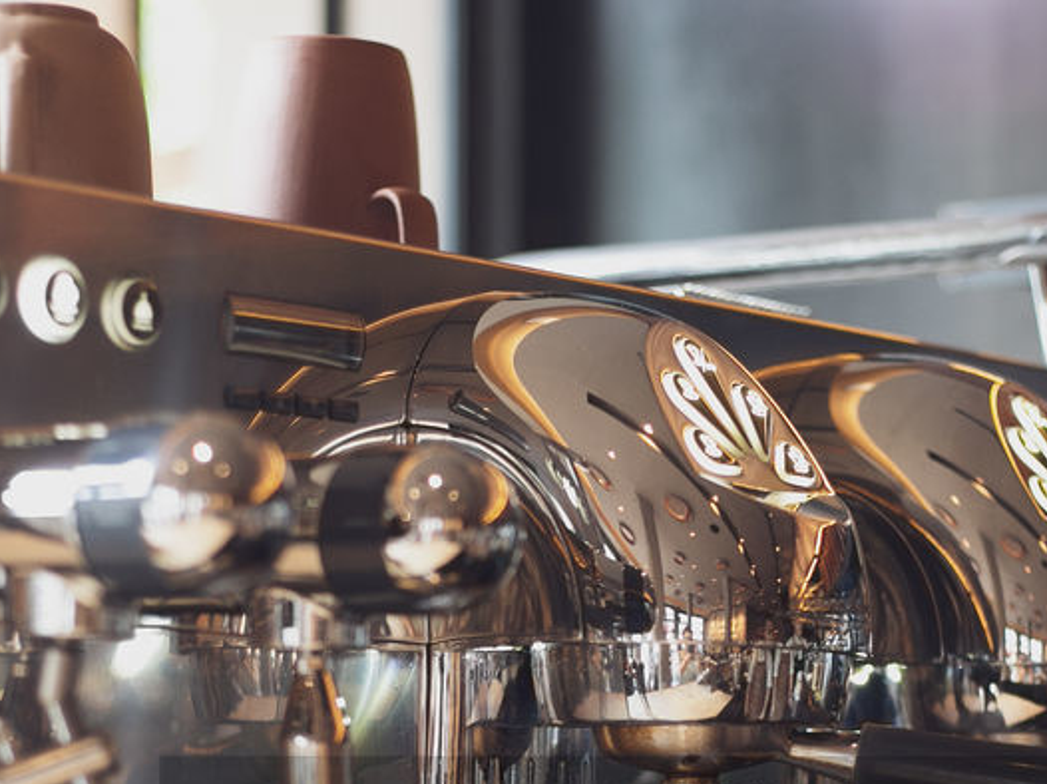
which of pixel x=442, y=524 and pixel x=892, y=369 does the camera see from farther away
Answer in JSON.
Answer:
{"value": "pixel x=892, y=369"}
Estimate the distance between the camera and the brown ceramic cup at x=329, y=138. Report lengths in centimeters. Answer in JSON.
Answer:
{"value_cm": 128.4}
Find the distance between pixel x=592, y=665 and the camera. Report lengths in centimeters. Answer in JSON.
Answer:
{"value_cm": 115.3}
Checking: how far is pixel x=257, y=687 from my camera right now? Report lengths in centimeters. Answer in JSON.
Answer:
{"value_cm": 118.4}
